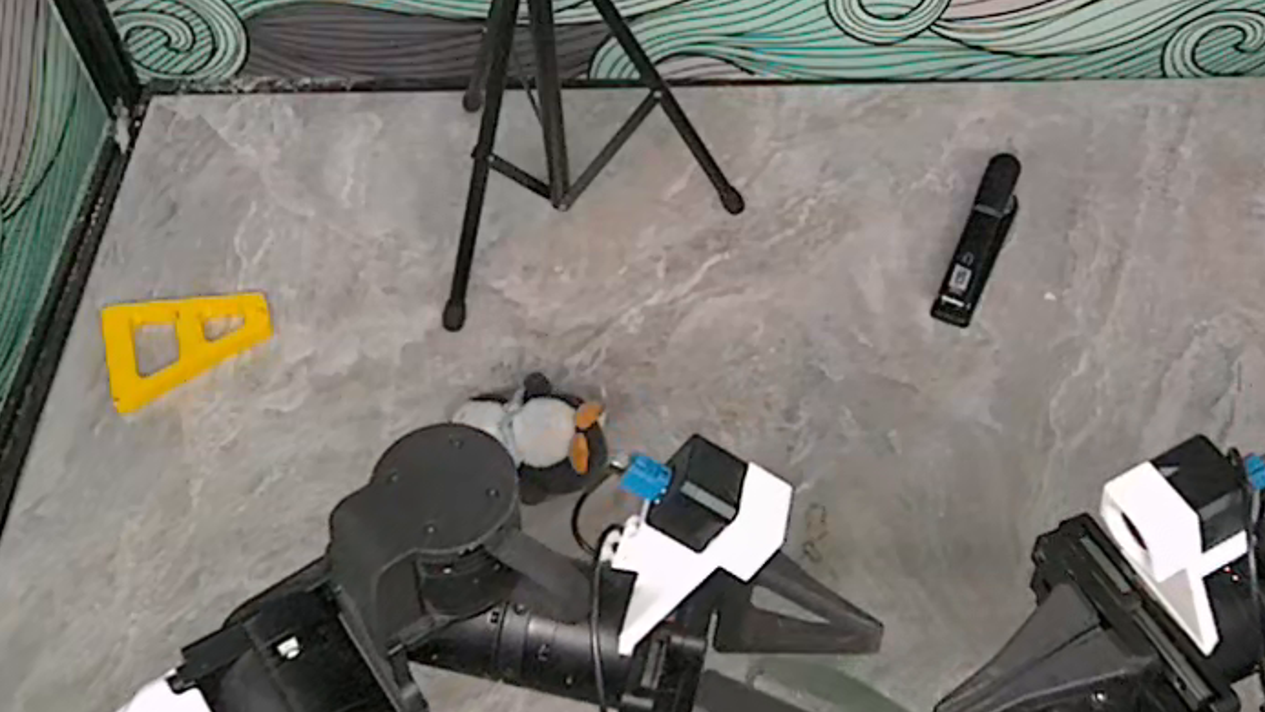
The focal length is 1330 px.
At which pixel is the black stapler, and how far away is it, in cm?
(997, 196), 108.6 cm
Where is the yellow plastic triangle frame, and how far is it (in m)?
(161, 347), 1.037 m
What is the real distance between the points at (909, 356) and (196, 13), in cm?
71.3
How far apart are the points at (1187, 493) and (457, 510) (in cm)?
27.0
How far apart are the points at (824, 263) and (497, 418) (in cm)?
31.9
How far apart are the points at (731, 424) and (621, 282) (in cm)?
16.0
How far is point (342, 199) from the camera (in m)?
1.150
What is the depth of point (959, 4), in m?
1.212
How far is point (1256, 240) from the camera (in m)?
1.123
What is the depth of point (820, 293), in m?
1.090
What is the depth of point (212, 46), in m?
1.243
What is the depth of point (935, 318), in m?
1.070
